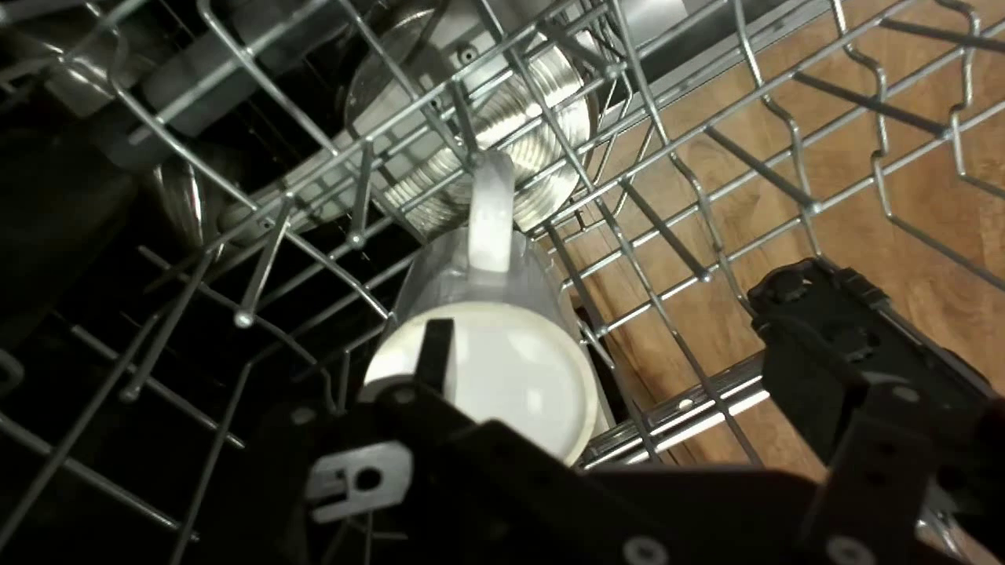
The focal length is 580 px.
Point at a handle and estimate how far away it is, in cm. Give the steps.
Pixel: (490, 220)
Opposite edges: (470, 210), (512, 212)
Apparent size = sqrt((512 - 470)^2 + (212 - 210)^2) = 42 px
Actual size: about 1.4 cm
Distance from the camera = focal length * actual size / apparent size = 580 * 1.4 / 42 = 19.3 cm
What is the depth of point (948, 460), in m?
0.109
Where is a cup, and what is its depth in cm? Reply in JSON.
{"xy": [483, 281], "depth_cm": 19.3}
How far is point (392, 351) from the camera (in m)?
0.189
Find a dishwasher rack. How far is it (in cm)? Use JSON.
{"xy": [731, 391], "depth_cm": 30.4}
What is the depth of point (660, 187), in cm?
96.1
